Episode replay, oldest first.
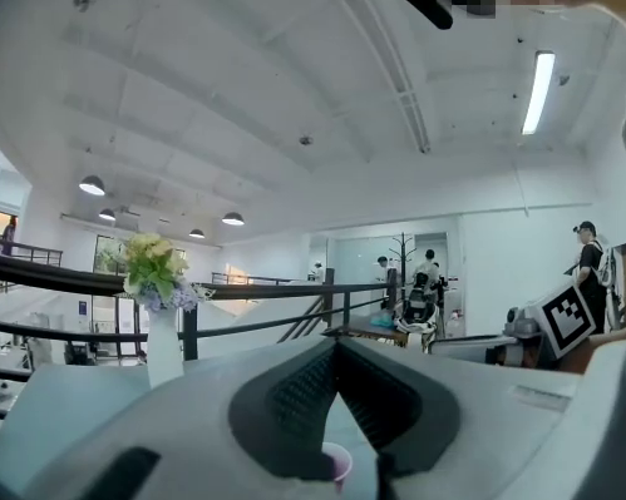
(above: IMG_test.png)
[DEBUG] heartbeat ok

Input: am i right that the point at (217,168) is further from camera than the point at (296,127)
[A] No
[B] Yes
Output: B
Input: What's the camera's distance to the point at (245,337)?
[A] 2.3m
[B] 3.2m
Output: A
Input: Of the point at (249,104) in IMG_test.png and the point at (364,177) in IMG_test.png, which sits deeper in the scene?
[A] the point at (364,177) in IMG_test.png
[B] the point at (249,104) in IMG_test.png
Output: A
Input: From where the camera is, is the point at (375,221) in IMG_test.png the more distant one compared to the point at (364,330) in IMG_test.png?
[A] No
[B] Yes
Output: B
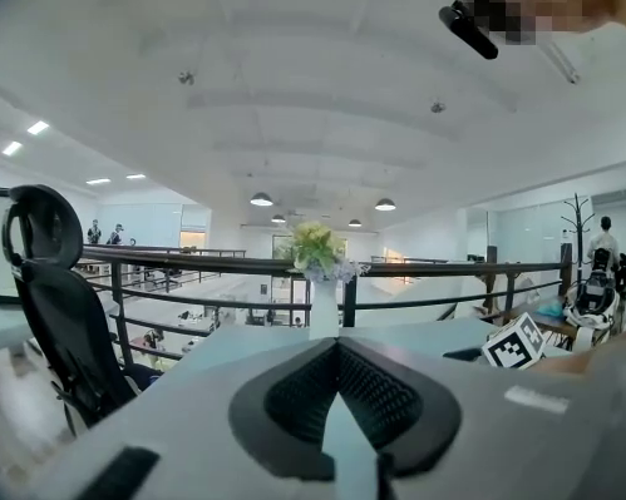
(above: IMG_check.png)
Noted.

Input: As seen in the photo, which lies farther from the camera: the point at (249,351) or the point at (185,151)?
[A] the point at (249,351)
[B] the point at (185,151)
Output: B
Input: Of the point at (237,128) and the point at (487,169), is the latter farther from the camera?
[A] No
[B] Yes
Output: A
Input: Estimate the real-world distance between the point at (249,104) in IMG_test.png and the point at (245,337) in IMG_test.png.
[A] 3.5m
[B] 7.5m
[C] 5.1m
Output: A
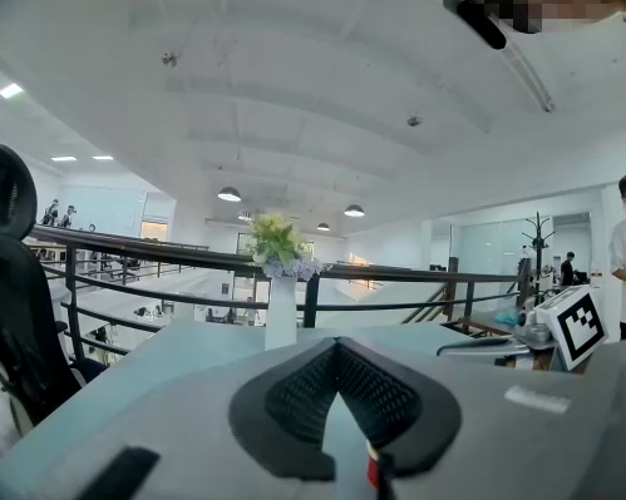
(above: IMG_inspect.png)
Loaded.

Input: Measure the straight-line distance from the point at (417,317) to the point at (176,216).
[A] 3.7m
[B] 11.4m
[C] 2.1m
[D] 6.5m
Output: D
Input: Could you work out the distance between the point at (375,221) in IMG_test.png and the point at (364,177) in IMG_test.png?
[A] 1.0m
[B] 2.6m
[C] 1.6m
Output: A
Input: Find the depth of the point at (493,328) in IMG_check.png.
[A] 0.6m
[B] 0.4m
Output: A
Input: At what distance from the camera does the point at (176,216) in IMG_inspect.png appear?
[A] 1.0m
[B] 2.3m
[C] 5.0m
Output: C
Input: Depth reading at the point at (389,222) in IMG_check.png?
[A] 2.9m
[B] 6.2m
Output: B
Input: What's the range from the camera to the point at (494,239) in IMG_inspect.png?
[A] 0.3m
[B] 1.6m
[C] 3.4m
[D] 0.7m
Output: C
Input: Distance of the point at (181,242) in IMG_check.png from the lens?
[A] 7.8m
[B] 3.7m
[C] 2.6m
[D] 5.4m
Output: D
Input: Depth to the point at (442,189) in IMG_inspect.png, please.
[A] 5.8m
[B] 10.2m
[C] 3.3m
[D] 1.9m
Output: C
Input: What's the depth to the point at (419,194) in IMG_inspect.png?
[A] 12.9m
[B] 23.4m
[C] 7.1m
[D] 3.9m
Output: D
